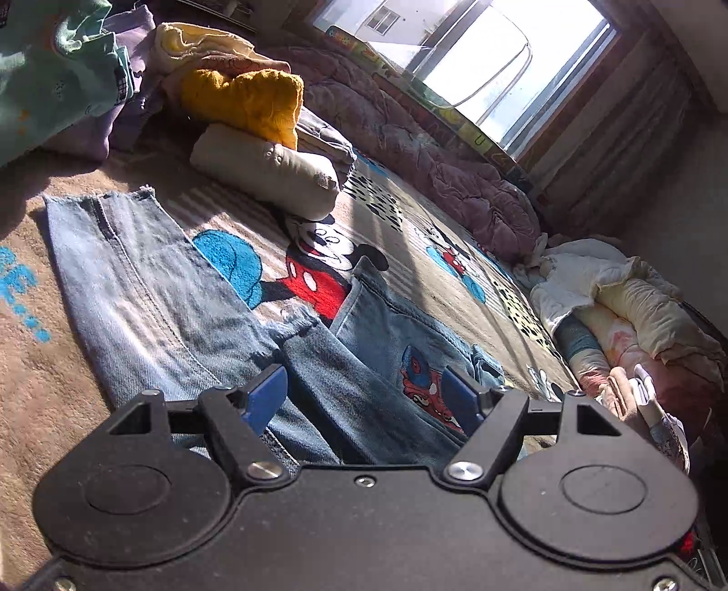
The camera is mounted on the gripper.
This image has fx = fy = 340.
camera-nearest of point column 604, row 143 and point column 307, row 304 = point column 307, row 304
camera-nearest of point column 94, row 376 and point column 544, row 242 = point column 94, row 376
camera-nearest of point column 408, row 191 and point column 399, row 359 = point column 399, row 359
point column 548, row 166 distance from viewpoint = 160 cm
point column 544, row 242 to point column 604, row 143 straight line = 77 cm
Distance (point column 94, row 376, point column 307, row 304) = 21 cm
